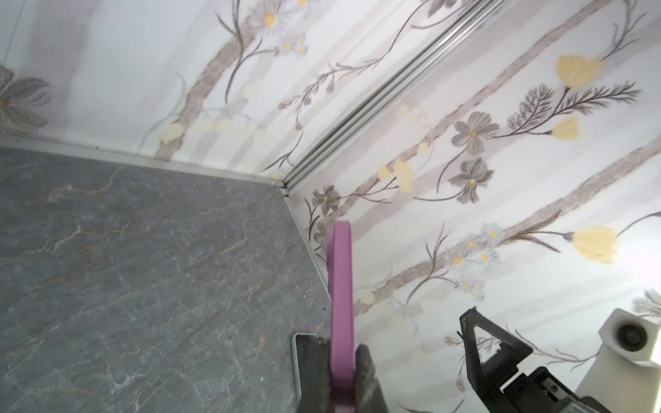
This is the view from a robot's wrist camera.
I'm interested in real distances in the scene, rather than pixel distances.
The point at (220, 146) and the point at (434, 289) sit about 24.2 in from each other.
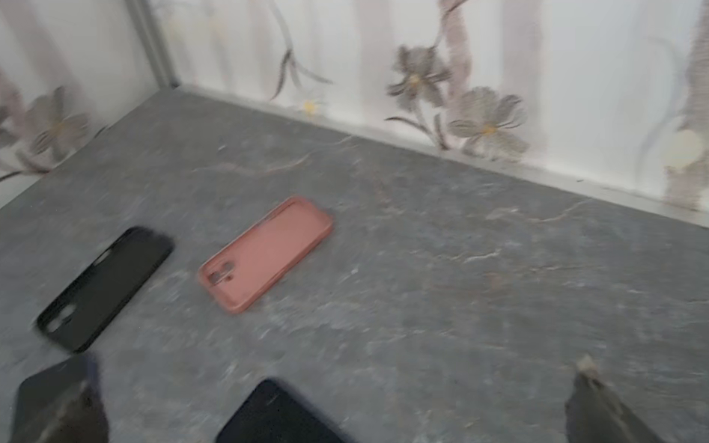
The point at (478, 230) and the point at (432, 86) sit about 7.6 in from each other.
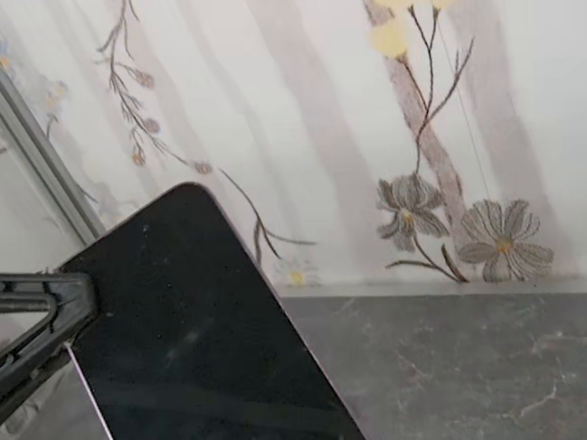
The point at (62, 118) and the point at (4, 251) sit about 7.3 in from each other.
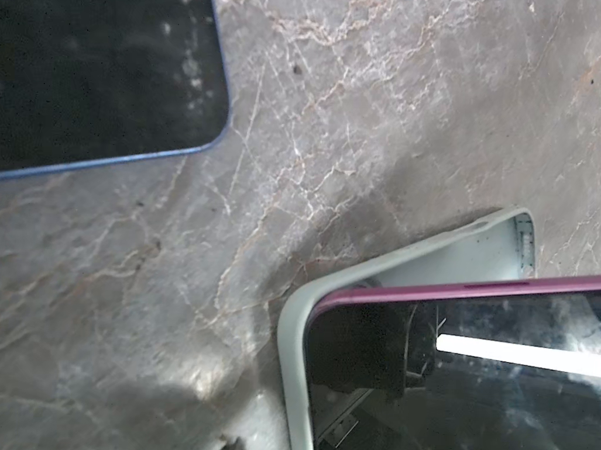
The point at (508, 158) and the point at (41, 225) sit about 7.5 in from each other.
